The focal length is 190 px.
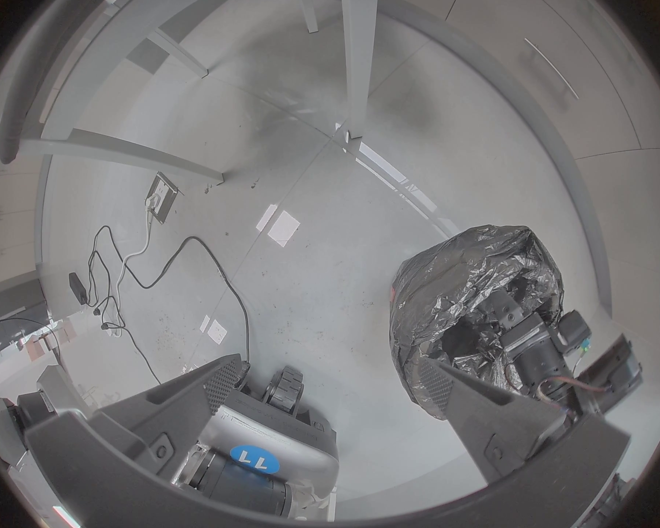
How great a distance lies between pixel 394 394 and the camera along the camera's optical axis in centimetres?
48.4

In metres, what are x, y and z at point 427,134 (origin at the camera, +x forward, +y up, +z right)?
(0.346, 0.292, 0.221)

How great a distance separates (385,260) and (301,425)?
40.2 cm

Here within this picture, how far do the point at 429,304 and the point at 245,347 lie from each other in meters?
0.50

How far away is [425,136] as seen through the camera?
348 millimetres

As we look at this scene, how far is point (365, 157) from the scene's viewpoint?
1.209 ft

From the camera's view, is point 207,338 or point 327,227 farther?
point 207,338

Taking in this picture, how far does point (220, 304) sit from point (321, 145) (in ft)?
1.54

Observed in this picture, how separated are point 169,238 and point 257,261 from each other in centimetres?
29.7

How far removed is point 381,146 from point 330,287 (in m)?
0.33

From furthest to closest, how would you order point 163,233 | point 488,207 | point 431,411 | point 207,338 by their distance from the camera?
1. point 207,338
2. point 163,233
3. point 488,207
4. point 431,411

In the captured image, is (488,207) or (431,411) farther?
(488,207)

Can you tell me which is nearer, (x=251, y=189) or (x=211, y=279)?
(x=251, y=189)

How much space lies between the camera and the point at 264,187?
1.297ft

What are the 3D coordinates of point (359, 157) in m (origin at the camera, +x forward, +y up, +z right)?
(0.369, 0.228, 0.063)

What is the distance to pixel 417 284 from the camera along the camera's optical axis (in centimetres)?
21.1

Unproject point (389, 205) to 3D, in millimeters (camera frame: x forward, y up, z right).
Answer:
(385, 125, 127)

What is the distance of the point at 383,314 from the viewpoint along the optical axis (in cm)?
43.3

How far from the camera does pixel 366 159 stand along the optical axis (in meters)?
0.37

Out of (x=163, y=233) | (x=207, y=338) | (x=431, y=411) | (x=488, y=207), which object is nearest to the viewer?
(x=431, y=411)

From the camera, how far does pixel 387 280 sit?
1.365 ft

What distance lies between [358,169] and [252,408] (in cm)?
53.5

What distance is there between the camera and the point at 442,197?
37.2 cm
